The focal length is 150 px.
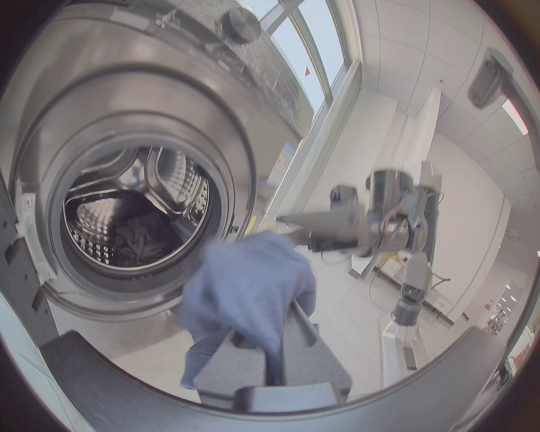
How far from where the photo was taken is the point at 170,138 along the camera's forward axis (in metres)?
0.15

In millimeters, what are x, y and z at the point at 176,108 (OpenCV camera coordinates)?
(-113, -130, 133)

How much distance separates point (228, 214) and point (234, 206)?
0.02m

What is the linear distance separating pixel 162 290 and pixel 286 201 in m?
1.83

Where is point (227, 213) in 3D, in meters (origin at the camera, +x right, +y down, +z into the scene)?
(-0.091, -0.005, 0.303)

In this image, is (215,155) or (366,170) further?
(366,170)

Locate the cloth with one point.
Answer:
[247, 281]

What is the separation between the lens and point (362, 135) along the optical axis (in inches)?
79.18

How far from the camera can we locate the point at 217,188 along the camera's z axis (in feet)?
0.82

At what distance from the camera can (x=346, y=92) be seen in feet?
4.98

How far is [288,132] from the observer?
0.980 ft

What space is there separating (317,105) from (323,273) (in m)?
2.16

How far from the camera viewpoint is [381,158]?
1955mm

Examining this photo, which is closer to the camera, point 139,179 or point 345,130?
point 139,179

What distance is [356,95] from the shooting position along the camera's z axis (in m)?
1.84

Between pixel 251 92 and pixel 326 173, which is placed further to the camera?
pixel 326 173

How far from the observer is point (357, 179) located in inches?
84.12

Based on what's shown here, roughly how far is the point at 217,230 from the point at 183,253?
12.5 cm
